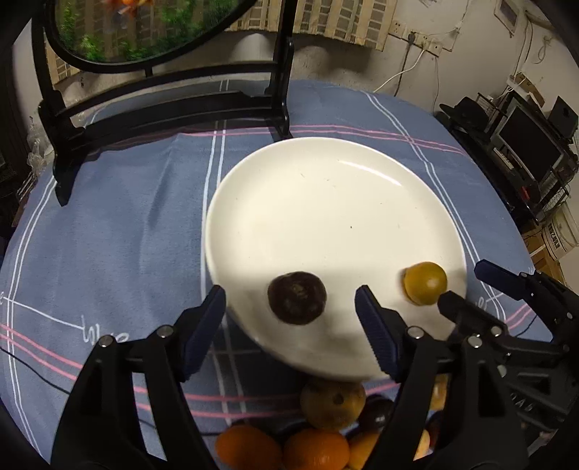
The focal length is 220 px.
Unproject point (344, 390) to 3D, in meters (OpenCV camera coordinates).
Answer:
(0.036, 0.104, 0.113)

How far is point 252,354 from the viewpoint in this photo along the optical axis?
14.1 centimetres

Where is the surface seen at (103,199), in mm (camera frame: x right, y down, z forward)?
(-223, -35, 196)

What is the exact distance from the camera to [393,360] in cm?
6.4

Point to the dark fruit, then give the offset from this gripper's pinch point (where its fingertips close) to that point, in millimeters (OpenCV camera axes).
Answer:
[298,297], offset (6, 12, 17)

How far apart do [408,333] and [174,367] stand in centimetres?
8.5

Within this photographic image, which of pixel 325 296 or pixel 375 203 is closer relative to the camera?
pixel 325 296

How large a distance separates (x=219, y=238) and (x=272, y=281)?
53 millimetres

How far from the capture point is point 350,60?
0.721 meters

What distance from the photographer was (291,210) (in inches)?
8.58

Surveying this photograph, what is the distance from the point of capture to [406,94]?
0.854m

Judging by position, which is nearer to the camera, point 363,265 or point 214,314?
point 214,314

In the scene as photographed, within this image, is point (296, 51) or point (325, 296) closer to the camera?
point (325, 296)

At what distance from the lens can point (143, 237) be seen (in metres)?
0.172

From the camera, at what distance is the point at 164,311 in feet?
0.486

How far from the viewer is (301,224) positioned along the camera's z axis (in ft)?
0.692

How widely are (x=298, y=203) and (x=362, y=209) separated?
0.072m

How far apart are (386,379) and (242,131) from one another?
346 mm
